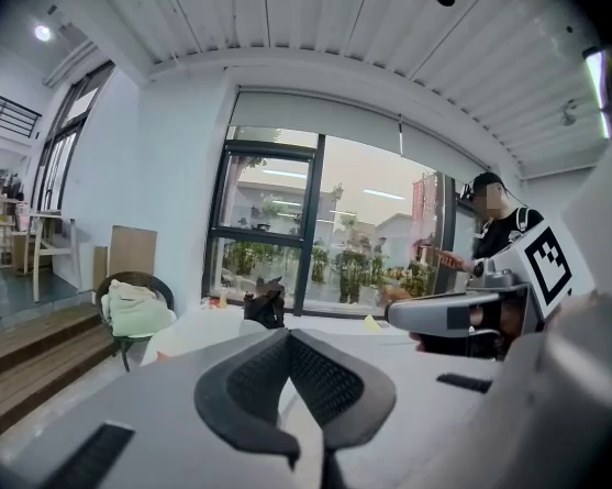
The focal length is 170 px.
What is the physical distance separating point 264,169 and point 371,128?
1178 mm

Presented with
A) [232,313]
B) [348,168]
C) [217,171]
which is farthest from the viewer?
[348,168]

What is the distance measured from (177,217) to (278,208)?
0.868 m

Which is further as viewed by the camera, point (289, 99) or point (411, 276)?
point (411, 276)

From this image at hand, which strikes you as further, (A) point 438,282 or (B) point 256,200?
(A) point 438,282

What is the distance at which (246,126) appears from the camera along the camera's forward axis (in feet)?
4.404

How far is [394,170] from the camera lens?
1616 millimetres

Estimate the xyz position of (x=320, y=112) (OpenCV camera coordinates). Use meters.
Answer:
(0.166, -1.297, 1.399)

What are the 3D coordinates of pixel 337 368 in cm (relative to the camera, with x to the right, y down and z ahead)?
(1.6, 5.7, 6.5)

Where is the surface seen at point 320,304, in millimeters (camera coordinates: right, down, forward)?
(148, 599, 1589)

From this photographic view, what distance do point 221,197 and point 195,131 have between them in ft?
2.090

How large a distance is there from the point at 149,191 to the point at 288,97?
159.5 centimetres

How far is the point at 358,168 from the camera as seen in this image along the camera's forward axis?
155.5cm

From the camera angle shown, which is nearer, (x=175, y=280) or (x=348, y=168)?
(x=175, y=280)

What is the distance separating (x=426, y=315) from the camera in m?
0.122

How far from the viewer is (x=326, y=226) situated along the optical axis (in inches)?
60.88

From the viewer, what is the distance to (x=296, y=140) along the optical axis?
1.463m

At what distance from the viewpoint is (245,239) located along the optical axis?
142.7 cm

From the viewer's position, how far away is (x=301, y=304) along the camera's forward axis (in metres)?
1.465

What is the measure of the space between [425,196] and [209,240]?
2.364 metres

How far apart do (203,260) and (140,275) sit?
55.9cm

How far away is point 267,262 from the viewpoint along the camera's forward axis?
1538 millimetres

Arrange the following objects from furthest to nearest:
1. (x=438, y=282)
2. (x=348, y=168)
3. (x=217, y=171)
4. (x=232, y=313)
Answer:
1. (x=438, y=282)
2. (x=348, y=168)
3. (x=217, y=171)
4. (x=232, y=313)
